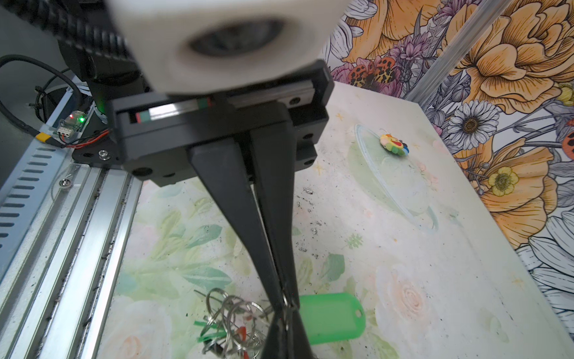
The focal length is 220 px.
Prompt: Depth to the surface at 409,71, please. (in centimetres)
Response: around 71.3 centimetres

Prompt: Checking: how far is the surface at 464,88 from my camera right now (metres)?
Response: around 0.652 metres

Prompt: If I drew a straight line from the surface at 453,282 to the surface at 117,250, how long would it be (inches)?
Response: around 19.6 inches

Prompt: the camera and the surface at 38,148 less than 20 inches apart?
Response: yes

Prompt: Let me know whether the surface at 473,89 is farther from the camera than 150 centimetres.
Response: no

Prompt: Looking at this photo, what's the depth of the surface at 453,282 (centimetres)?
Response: around 36.3 centimetres

